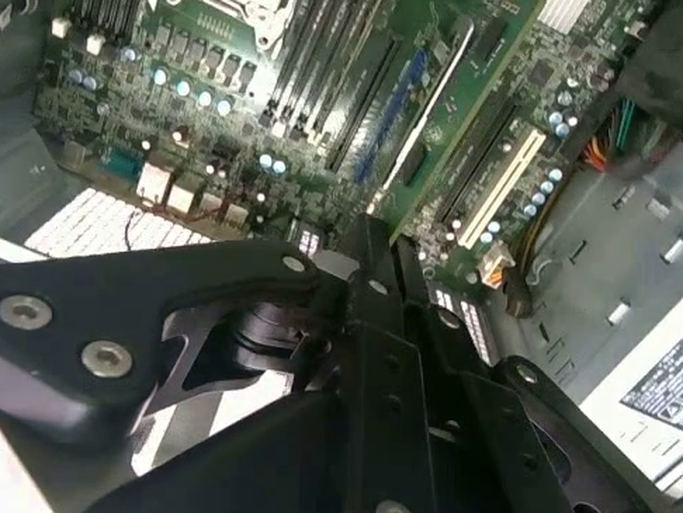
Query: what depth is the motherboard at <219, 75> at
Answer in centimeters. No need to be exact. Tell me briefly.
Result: Somewhere near 34 cm.
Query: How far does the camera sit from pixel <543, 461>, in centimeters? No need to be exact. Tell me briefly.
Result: Roughly 8 cm.
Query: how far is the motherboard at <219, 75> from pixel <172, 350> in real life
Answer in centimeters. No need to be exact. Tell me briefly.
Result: approx 28 cm
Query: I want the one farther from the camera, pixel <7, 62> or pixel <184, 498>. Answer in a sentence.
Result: Pixel <7, 62> is further away.
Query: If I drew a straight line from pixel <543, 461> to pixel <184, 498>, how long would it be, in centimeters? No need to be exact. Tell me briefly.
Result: Estimated: 5 cm.
